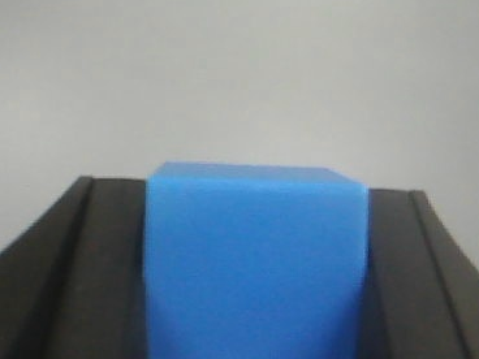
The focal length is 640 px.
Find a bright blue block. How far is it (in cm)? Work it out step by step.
Position in the image: (255, 250)
Endpoints: (146, 284), (360, 289)
Apparent size = sqrt((360 - 146)^2 + (289 - 284)^2) = 214 px
Actual size: about 3.5 cm
Distance = focal length * actual size / apparent size = 640 * 3.5 / 214 = 10.5 cm
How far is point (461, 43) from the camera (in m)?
1.54
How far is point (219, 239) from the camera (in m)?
0.11
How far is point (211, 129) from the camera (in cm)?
125.7
